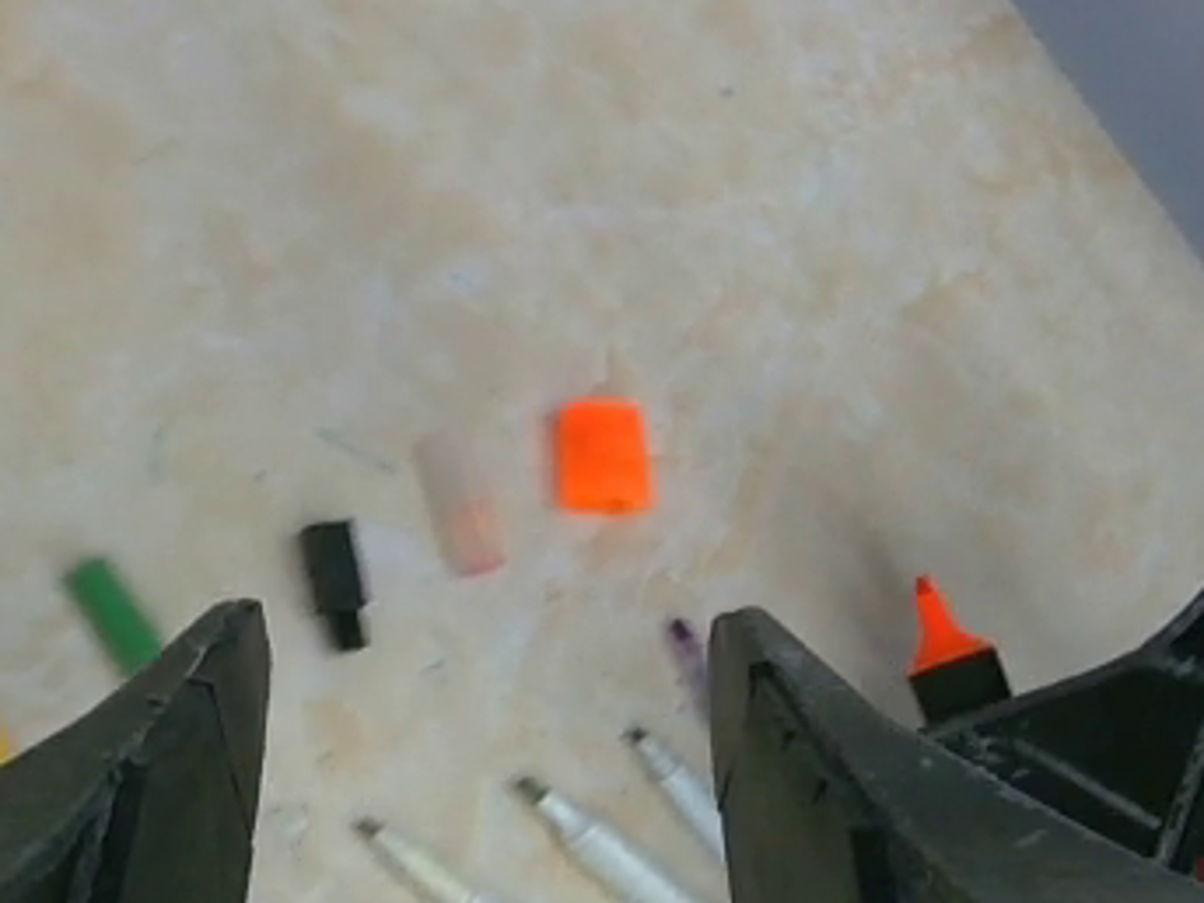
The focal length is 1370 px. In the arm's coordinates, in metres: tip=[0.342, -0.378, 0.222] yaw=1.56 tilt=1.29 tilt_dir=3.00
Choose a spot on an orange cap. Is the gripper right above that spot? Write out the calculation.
Orange cap: pixel (600, 453)
Spot straight below the gripper: (162, 855)
Offset right in the image ~ 0.115 m
Offset up in the image ~ 0.118 m
Image right, in the arm's axes = (cos(yaw), sin(yaw)) = (cos(1.56), sin(1.56)) = (0.011, 1.000)
Image up, in the arm's axes = (-sin(yaw), cos(yaw)) = (-1.000, 0.011)
Move = offset right * image right + offset up * image up = 0.115 * (0.011, 1.000) + 0.118 * (-1.000, 0.011) = (-0.117, 0.116) m
Goal = tip + move = (0.342, -0.378) + (-0.117, 0.116) = (0.225, -0.262) m
Distance to move = sqrt((-0.117)**2 + 0.116**2) = 0.165 m
Lined up (within 0.02 m)? 0.165 >= 0.02, so no
